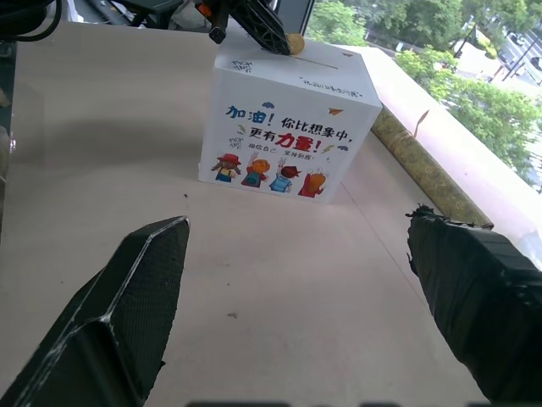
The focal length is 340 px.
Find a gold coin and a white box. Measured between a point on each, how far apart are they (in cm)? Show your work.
Gold coin: pixel (296, 41), depth ≈ 37.2 cm
White box: pixel (290, 122), depth ≈ 35.7 cm
Gap across the image ≈ 9.4 cm
Depth gap = 37.2 - 35.7 = 1.5 cm
Distance = √(gap across the image² + depth gap²) = √(9.4² + 1.5²) = 9.5 cm
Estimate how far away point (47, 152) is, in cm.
36.1
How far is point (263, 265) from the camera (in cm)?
33.4
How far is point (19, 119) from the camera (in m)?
0.38
